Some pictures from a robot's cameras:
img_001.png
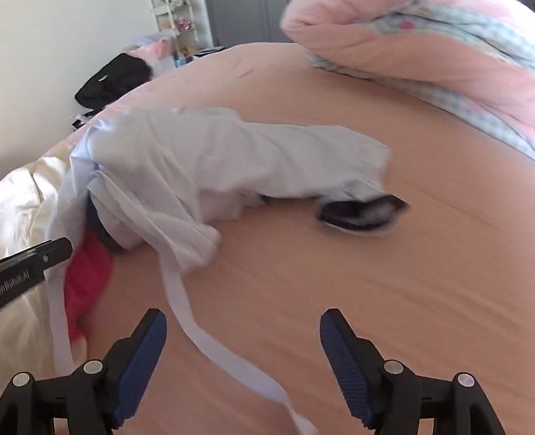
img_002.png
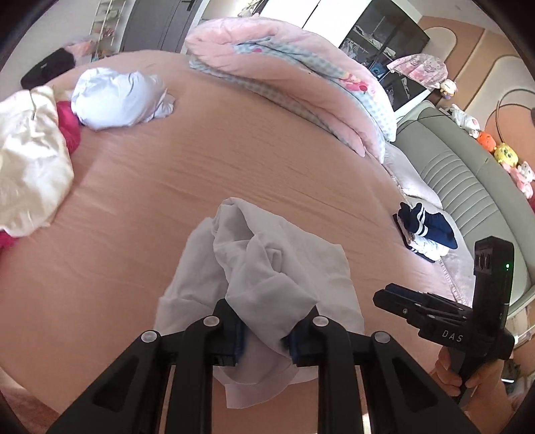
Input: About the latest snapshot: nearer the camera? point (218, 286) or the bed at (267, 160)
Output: point (218, 286)
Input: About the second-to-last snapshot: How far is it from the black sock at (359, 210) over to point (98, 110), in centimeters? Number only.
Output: 169.6
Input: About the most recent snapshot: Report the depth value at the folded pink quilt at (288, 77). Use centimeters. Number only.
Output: 56.2
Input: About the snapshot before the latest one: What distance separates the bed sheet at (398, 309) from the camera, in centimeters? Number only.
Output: 19.2
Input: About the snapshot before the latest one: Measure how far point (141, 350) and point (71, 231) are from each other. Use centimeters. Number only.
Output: 16.1
